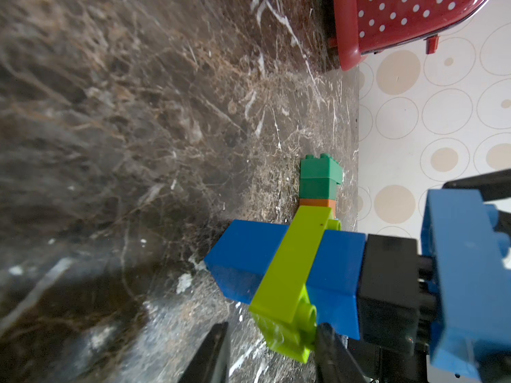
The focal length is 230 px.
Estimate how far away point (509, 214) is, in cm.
11.8
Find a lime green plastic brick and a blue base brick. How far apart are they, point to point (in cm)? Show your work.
Lime green plastic brick: pixel (283, 312), depth ≈ 8.8 cm
Blue base brick: pixel (331, 284), depth ≈ 9.0 cm
Offset across the image ≈ 2.1 cm
Depth offset = 9.0 - 8.8 = 0.2 cm
Distance = sqrt(offset across the image^2 + depth offset^2) = sqrt(2.1^2 + 0.2^2) = 2.1 cm
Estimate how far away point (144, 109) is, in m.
0.091
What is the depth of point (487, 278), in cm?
7.5
